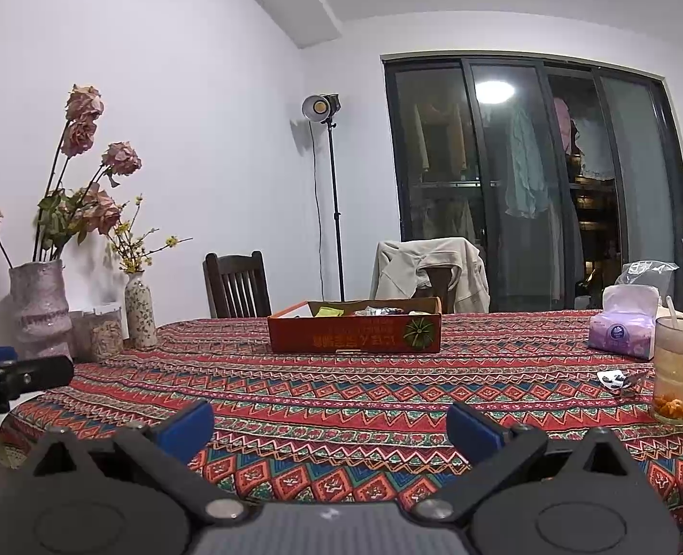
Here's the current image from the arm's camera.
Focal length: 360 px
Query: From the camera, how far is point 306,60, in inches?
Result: 90.3 inches.
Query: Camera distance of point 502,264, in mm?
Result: I'd estimate 2503 millimetres.
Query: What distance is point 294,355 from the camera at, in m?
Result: The depth is 0.646 metres.
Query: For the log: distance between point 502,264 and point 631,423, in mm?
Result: Approximately 2431 millimetres.
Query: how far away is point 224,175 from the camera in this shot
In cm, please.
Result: Depth: 140.6 centimetres.
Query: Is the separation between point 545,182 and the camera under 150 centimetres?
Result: Nope
